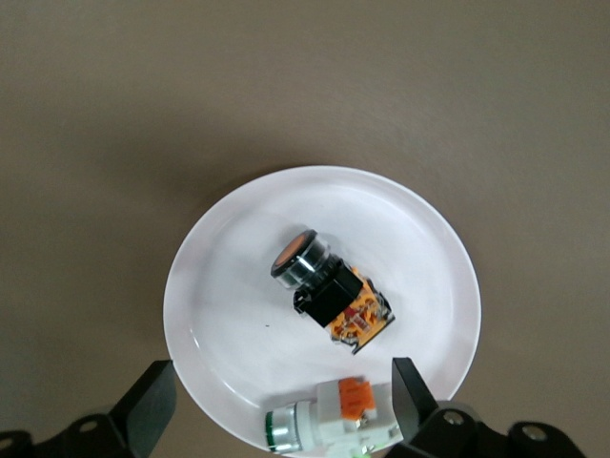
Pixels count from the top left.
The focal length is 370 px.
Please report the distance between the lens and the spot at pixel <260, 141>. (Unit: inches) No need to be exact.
About 8 inches.
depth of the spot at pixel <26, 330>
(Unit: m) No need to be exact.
About 0.24 metres.
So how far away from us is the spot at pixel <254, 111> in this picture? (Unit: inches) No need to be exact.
About 8 inches.
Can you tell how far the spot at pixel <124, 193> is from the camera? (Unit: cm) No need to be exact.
About 22 centimetres.
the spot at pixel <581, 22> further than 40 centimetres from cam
No.
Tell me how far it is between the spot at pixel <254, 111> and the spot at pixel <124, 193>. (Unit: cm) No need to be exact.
About 9 centimetres.
